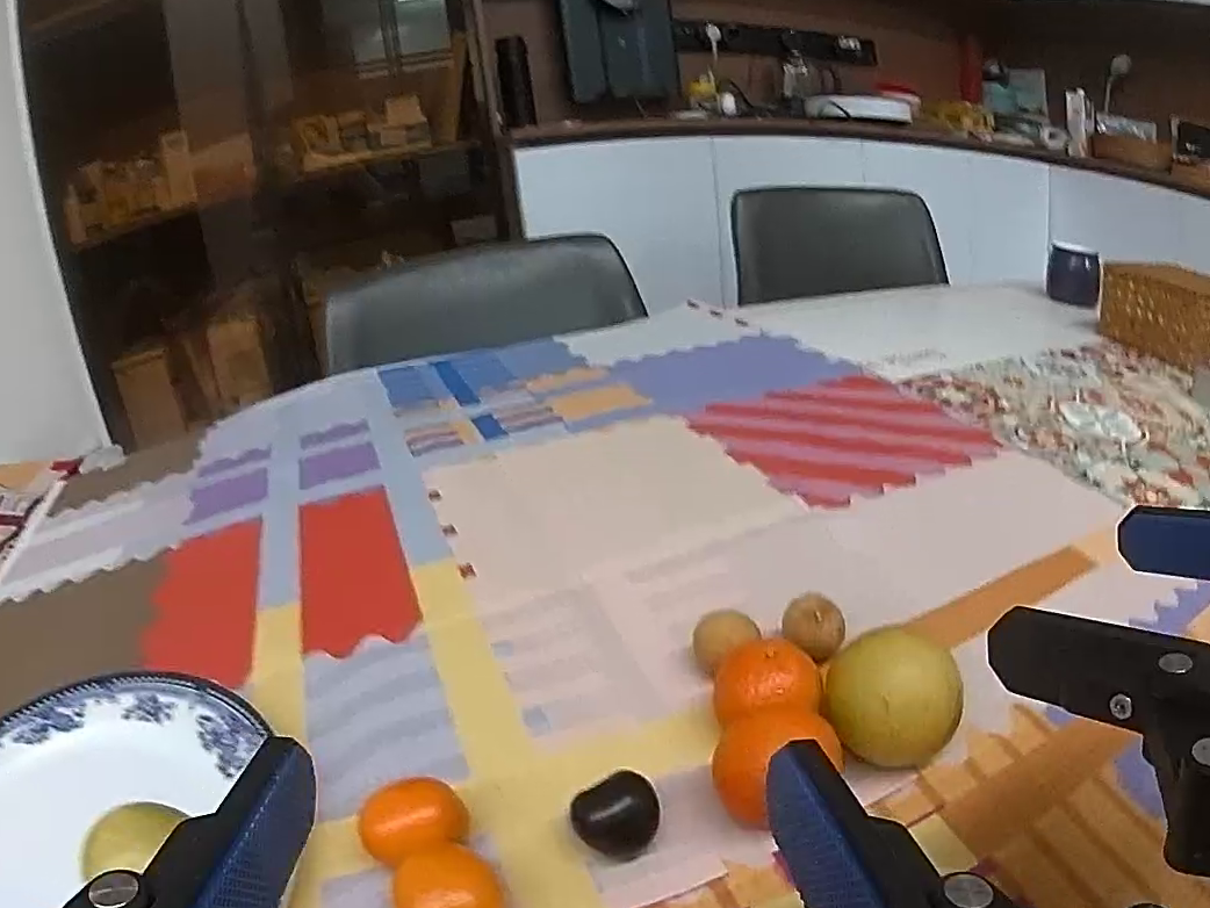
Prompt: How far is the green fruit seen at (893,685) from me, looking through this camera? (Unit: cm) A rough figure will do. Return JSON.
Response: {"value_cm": 21}

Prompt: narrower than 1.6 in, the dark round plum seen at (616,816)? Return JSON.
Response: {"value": true}

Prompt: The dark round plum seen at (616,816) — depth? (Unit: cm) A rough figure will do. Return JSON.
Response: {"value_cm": 20}

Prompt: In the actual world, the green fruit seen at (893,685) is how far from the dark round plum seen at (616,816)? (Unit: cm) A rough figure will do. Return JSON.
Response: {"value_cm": 10}

